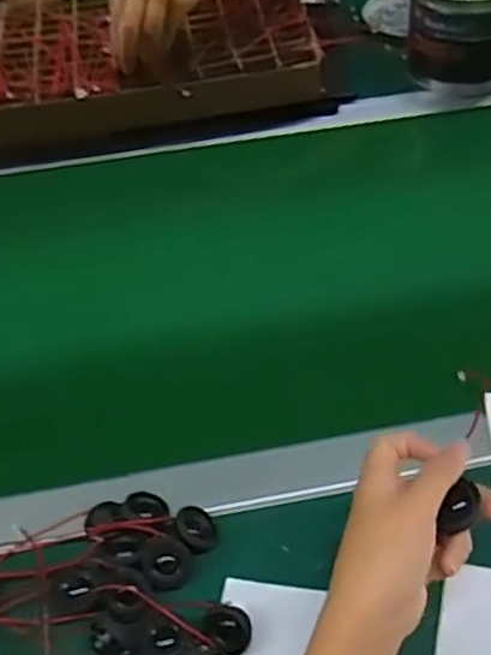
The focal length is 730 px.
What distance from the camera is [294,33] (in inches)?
33.27

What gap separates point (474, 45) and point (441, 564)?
61.0cm

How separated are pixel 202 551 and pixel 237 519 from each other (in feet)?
0.11

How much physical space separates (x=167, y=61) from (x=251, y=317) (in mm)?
749

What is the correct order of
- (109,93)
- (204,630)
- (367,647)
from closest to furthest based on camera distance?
1. (367,647)
2. (204,630)
3. (109,93)

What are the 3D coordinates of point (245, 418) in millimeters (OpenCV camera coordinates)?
(3, 196, 1528)

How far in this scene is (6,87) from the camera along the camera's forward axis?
0.83 m

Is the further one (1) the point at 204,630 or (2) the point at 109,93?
(2) the point at 109,93

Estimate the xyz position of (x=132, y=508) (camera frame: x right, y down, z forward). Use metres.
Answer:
(-0.077, 0.126, 0.502)

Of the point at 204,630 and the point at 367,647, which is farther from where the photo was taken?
the point at 204,630

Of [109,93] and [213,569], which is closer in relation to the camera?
[213,569]

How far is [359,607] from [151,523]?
7.24 inches

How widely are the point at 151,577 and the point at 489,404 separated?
27.3 cm

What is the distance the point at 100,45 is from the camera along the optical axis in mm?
871

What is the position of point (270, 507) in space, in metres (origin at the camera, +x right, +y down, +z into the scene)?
(0.018, 0.127, 0.503)

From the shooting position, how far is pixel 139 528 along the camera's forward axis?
49.0 cm

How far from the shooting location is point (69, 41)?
0.89m

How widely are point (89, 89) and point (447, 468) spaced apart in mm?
593

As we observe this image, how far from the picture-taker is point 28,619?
0.46m

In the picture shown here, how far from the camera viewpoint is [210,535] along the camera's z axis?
0.49 m

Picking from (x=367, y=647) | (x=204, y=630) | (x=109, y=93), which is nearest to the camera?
(x=367, y=647)

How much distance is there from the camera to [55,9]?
37.80 inches

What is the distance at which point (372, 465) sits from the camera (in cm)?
39.9
